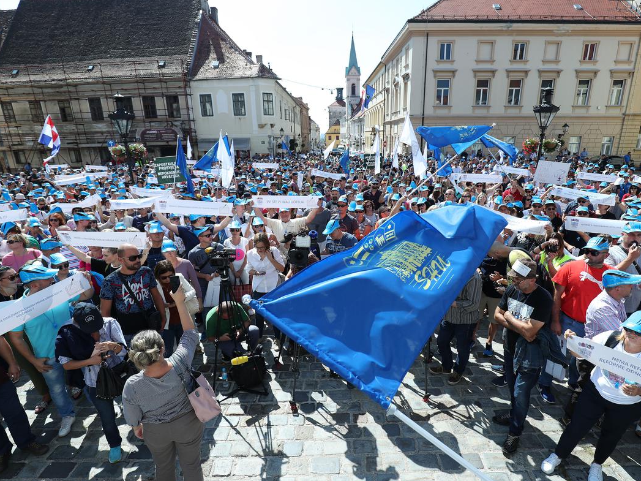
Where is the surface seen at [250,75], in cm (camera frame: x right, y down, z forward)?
(-642, -1528, 3516)

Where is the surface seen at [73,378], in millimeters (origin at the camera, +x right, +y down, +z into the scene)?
(-2681, 1502, 4120)

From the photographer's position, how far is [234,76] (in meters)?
35.2

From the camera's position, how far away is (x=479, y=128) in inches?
369

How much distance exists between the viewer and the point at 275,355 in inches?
233

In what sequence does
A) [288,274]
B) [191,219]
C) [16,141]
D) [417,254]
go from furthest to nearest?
[16,141], [191,219], [288,274], [417,254]

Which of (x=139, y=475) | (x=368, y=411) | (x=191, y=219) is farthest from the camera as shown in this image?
(x=191, y=219)

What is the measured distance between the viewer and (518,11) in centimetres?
3111

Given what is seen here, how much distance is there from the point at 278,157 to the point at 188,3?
18.7 meters

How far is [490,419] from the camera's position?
14.2ft

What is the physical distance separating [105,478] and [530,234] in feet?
20.6

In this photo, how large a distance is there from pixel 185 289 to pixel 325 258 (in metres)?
2.53

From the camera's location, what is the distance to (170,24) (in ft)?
124

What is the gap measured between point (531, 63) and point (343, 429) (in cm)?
3650

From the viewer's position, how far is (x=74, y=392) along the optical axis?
16.9ft

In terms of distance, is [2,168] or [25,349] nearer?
[25,349]

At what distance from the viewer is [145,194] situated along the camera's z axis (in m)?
10.4

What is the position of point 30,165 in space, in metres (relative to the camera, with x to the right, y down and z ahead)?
(-24.60, -6.31, 32.79)

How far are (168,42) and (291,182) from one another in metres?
31.2

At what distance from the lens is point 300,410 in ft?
15.4

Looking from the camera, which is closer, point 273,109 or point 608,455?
point 608,455

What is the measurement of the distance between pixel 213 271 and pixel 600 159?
31671mm

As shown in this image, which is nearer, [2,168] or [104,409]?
[104,409]
